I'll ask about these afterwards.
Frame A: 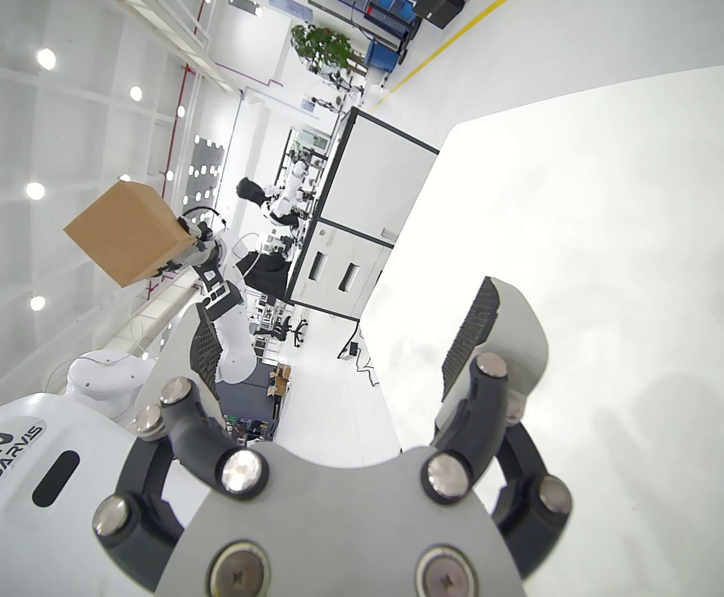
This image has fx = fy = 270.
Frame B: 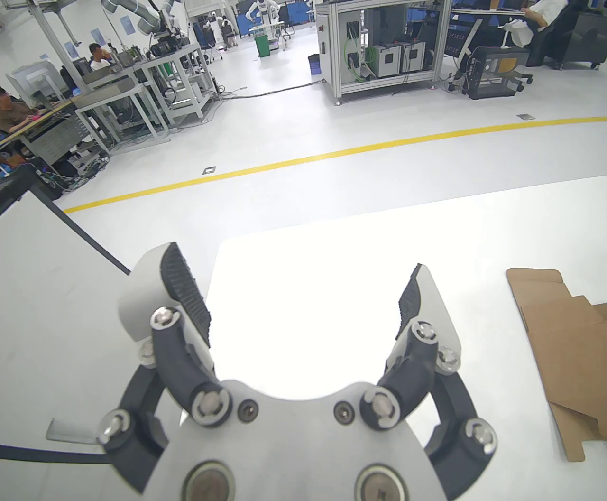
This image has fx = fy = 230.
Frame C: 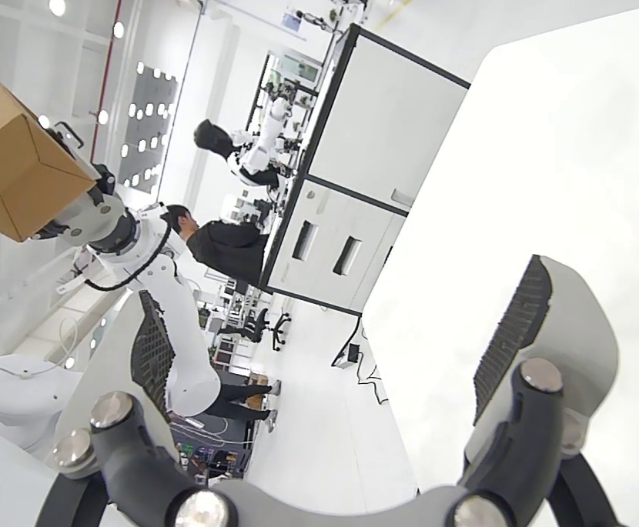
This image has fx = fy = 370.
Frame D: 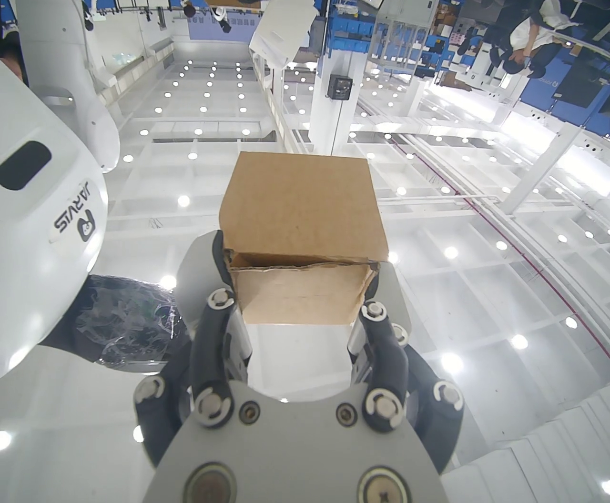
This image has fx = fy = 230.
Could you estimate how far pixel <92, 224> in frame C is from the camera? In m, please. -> 0.43 meters
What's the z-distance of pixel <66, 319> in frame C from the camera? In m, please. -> 5.43 meters
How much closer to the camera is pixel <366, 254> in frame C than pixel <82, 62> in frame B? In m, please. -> 1.65 meters
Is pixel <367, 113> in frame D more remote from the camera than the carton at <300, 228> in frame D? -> yes
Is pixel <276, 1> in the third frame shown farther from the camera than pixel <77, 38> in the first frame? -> yes
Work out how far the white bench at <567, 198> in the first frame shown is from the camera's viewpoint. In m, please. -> 0.32 meters
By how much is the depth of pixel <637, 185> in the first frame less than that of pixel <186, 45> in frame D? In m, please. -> 7.60 meters
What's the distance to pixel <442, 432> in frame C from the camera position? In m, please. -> 0.45 meters
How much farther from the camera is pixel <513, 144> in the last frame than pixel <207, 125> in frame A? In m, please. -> 0.86 meters
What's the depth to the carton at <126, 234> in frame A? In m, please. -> 0.27 meters
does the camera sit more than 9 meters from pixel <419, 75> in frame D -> no
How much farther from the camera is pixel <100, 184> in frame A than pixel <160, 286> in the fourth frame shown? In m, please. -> 3.27 meters
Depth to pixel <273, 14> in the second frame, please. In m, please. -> 5.54 meters
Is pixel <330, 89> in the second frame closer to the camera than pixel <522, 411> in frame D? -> yes
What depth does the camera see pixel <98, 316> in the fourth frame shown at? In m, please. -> 0.34 meters
